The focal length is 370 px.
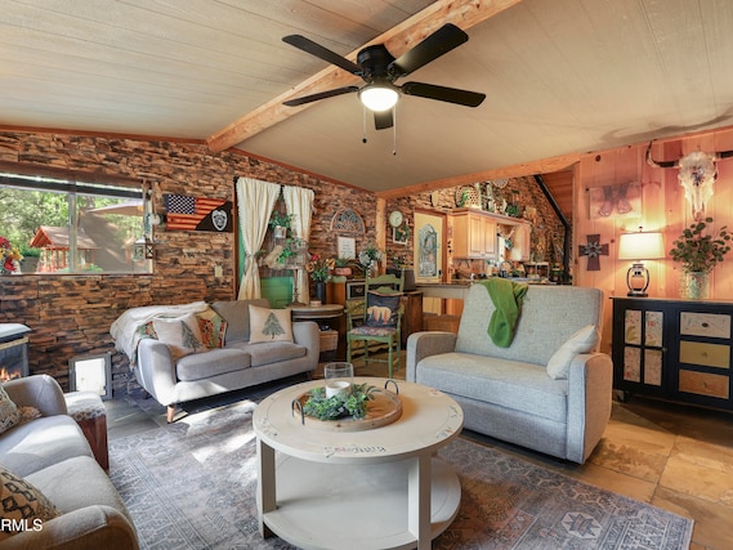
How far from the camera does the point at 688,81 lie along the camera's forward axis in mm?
2548

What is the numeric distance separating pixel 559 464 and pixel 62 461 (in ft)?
8.30

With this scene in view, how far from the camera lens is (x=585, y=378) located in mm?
2089

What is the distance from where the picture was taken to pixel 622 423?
288 cm

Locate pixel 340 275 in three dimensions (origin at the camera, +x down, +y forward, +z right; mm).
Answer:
(1, 5126, -361)

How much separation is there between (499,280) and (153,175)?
11.6 feet

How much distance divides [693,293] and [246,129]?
422 centimetres

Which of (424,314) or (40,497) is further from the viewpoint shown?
(424,314)

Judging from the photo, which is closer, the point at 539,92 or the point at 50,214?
the point at 539,92

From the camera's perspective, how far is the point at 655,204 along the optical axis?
11.9ft

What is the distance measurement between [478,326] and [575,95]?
6.33 ft

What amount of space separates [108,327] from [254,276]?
1.54 m

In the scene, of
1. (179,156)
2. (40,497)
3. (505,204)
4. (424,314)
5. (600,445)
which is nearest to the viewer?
(40,497)

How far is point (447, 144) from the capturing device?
3905 millimetres

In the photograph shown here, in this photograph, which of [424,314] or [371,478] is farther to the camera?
[424,314]

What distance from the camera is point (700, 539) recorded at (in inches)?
64.0

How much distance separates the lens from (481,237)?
23.6 ft

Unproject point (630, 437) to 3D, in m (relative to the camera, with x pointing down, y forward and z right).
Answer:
(1.15, 2.62, 1.87)

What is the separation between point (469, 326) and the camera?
3.18 m

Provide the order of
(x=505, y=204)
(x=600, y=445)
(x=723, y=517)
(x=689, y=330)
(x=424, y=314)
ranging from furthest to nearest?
(x=505, y=204), (x=424, y=314), (x=689, y=330), (x=600, y=445), (x=723, y=517)

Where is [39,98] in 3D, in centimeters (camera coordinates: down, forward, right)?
(-126, 262, -234)

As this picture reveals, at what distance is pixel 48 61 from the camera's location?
2176 millimetres

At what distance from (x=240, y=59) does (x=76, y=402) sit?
230 centimetres
